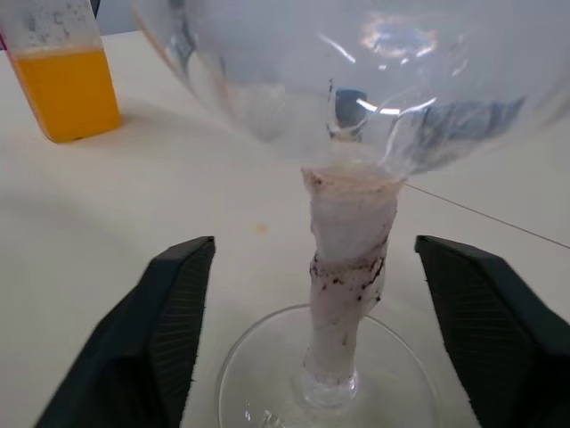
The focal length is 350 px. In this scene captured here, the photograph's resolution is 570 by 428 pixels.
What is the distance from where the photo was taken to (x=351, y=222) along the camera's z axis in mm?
74

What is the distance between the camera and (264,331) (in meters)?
0.13

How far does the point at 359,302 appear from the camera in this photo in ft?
0.29

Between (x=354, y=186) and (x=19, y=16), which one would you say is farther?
(x=19, y=16)

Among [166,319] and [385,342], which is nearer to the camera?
[166,319]

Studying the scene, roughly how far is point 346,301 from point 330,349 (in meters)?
0.02

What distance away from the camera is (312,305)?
9.6cm

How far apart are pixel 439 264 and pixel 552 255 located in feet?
0.39

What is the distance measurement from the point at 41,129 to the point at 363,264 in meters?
0.29

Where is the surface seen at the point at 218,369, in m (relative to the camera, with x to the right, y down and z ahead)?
(-0.021, 0.052, 0.118)

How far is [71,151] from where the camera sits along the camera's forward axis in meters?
0.25

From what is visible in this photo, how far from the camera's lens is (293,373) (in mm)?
117

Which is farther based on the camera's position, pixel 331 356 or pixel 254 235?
pixel 254 235

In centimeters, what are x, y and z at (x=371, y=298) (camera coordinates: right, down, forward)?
(2.3, 2.1, 8.9)

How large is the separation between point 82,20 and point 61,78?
0.140 feet

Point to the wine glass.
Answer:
(347, 267)

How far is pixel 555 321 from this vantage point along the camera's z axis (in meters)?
0.06

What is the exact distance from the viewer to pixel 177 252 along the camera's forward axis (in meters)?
0.08
